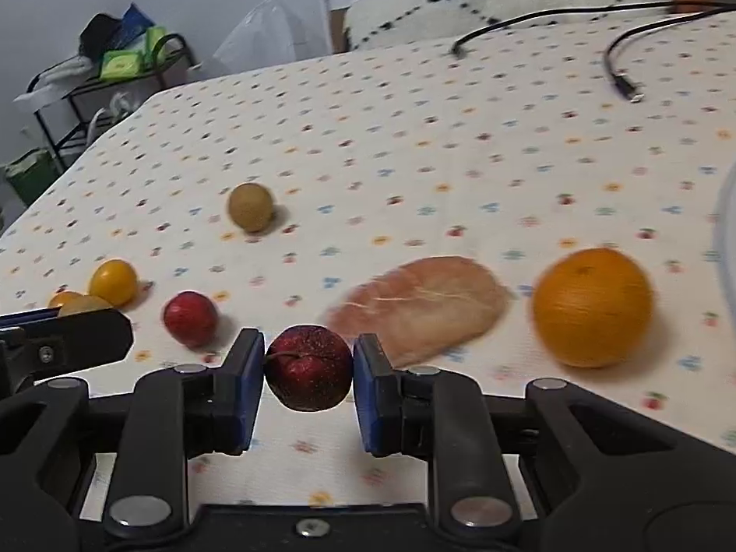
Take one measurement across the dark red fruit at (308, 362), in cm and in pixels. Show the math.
True size ≈ 2.0 cm
Endpoints: (308, 325), (308, 412)
Size in the image = 412 − 325 = 87 px
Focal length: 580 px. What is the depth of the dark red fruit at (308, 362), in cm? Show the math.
Distance from the camera = focal length × true size ÷ size in the image = 580 × 2.0 ÷ 87 = 13.3 cm
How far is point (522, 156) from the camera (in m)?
0.302
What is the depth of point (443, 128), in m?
0.351
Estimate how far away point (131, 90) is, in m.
1.847
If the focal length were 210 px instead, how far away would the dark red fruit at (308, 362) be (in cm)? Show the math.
Distance from the camera = focal length × true size ÷ size in the image = 210 × 2.0 ÷ 87 = 4.8 cm
